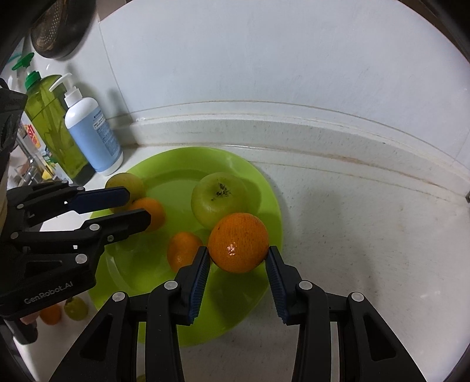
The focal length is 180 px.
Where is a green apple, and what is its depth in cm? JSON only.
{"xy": [219, 195], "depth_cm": 13.6}
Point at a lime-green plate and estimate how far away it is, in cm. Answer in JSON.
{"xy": [132, 266], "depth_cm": 15.0}
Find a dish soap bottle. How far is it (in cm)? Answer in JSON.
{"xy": [100, 137], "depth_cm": 19.5}
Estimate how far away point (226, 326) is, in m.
0.10
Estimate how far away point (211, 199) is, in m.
0.14
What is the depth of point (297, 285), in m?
0.07
